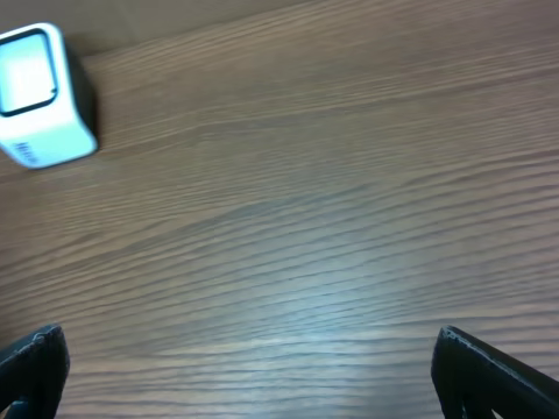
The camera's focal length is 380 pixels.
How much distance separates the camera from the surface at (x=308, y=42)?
43.1 cm
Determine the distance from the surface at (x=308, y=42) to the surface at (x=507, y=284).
31.3 cm
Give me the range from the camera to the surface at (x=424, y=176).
34.7 cm
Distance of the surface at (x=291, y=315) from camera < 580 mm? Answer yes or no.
Yes
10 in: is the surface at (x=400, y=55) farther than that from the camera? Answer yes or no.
Yes
